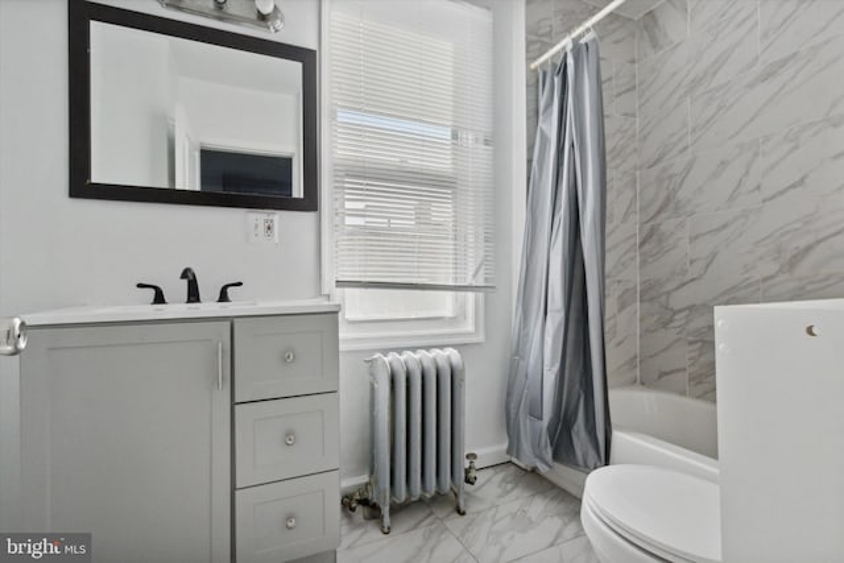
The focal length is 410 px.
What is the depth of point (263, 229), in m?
1.711
